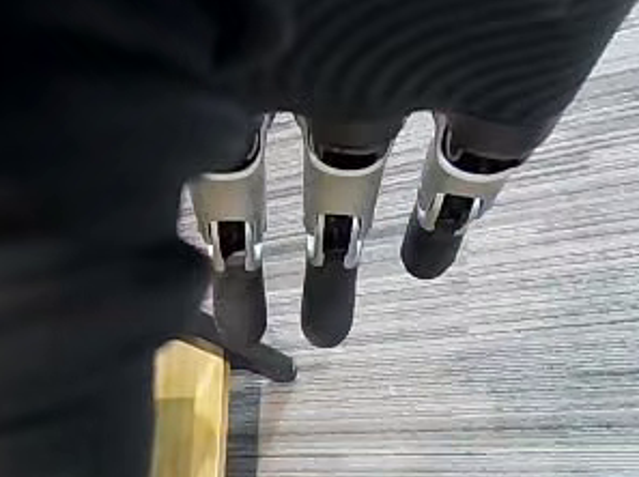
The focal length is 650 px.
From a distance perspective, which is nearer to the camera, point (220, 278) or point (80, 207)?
point (80, 207)

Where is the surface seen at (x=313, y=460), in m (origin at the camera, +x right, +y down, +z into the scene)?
(-0.006, 0.223, 0.627)

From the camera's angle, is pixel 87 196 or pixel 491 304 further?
pixel 491 304

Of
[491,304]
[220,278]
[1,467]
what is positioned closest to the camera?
[1,467]

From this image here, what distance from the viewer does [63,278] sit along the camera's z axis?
49 mm

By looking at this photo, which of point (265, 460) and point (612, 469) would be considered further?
point (265, 460)

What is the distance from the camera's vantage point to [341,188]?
134 millimetres

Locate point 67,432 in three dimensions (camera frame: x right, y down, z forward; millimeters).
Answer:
(-21, 16, 51)

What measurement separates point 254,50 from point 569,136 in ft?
2.06

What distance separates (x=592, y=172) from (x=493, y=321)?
159 millimetres

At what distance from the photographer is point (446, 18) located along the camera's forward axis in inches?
2.79

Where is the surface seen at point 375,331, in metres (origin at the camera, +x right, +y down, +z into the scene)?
(0.056, 0.094, 0.649)

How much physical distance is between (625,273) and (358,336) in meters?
0.25

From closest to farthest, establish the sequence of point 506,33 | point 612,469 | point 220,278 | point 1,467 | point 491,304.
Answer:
point 1,467 < point 506,33 < point 220,278 < point 612,469 < point 491,304

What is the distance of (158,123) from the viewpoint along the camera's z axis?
5.3 cm

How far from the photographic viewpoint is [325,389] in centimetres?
64.9

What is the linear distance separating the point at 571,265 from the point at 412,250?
1.518ft

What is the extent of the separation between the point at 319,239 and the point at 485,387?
0.47 meters

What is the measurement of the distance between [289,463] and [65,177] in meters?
0.63

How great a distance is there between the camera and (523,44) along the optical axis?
0.08 m

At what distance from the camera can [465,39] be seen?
0.243ft

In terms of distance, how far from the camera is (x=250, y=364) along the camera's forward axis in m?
0.62

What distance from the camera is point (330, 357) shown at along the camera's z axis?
660mm
